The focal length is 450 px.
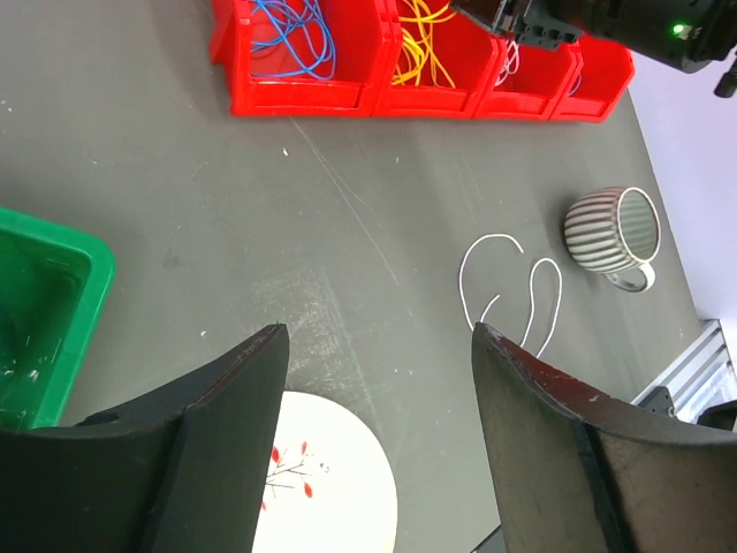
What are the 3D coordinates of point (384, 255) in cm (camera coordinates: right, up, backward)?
(0.9, 2.0, -41.1)

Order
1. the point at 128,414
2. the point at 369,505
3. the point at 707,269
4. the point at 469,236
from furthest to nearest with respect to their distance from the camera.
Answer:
the point at 707,269
the point at 469,236
the point at 369,505
the point at 128,414

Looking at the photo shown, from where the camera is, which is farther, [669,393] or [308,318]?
[669,393]

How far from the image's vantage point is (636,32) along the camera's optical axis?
263 millimetres

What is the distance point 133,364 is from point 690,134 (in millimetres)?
783

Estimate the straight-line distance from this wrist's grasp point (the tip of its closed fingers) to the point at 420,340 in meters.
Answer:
0.278

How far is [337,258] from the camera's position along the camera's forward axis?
1.268 ft

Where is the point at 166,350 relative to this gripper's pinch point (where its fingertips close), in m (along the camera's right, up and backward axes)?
(-0.144, -0.032, -0.159)

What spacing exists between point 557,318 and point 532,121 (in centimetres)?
24.0

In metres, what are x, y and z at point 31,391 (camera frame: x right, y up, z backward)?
(-0.197, -0.066, -0.256)

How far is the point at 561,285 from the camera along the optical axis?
535 mm

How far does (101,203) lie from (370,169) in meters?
0.219

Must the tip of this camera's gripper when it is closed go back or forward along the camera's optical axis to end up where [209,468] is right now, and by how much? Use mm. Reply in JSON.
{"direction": "back", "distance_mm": 66}

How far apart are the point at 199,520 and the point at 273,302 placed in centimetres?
27.8

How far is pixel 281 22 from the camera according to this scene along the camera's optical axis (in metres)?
0.378

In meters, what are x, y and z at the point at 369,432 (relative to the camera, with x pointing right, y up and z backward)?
(-0.004, -0.128, -0.368)

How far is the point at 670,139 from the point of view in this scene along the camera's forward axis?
68.5 cm

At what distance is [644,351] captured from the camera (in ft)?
2.012

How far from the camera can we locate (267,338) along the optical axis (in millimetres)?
128

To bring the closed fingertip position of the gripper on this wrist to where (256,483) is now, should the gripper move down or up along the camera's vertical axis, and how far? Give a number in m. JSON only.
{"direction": "down", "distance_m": 0.034}

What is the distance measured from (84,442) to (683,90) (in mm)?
831

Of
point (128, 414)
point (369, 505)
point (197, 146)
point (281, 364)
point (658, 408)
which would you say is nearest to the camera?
point (128, 414)

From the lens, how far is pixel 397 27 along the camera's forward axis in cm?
34.8

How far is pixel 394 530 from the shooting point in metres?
0.367

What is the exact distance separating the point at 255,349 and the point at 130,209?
0.243 metres

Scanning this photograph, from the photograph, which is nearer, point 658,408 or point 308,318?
point 308,318

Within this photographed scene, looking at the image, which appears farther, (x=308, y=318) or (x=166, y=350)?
(x=308, y=318)
